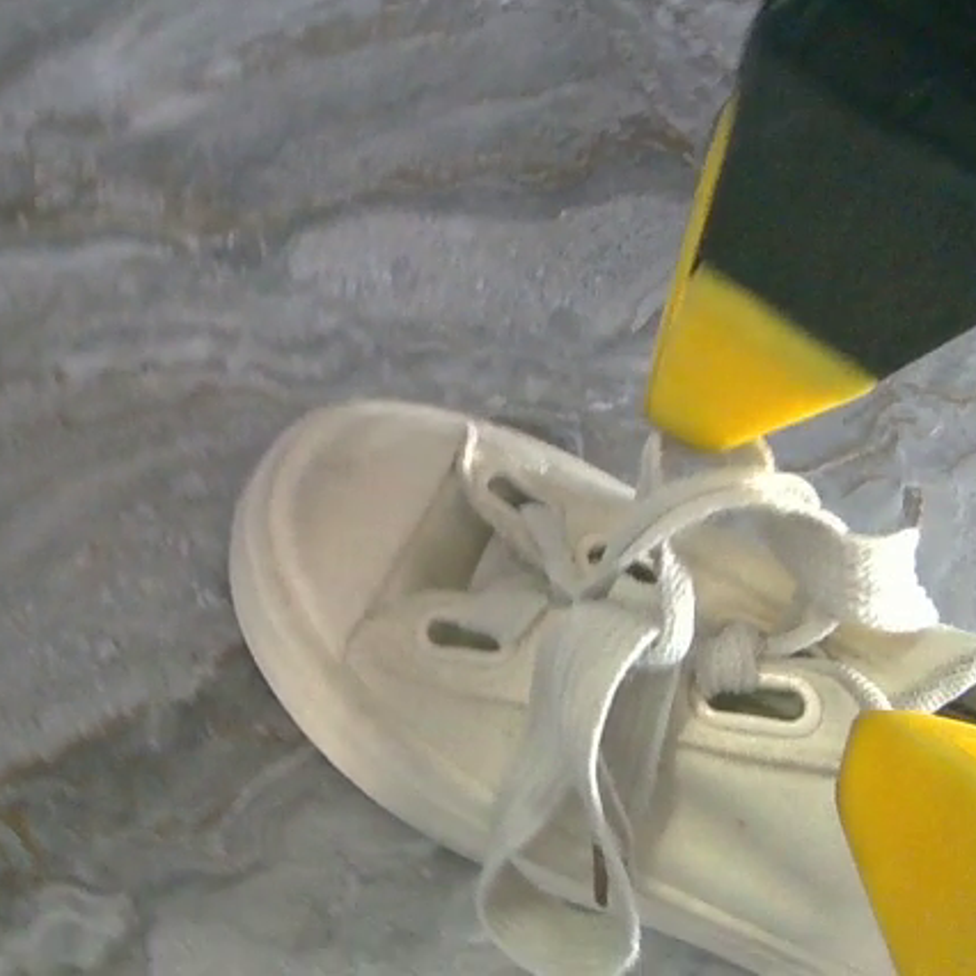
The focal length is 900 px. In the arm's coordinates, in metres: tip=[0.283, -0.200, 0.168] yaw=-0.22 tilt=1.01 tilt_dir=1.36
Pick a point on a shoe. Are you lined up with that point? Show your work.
Shoe: pixel (388, 564)
Spot straight below the gripper: (400, 895)
Gap right in the image ≈ -0.002 m
Gap up in the image ≈ 0.068 m
Image right, in the arm's axes = (cos(yaw), sin(yaw)) = (cos(-0.22), sin(-0.22)) = (0.976, -0.218)
Image up, in the arm's axes = (-sin(yaw), cos(yaw)) = (0.218, 0.976)
Move = gap right × image right + gap up × image up = -0.002 × (0.976, -0.218) + 0.068 × (0.218, 0.976) = (0.013, 0.067) m
New position = tip + move = (0.283, -0.200) + (0.013, 0.067) = (0.296, -0.133) m
Length of the move = √(0.013² + 0.067²) = 0.068 m
Lined up (within 0.02 m)? 0.068 ≥ 0.02, so no
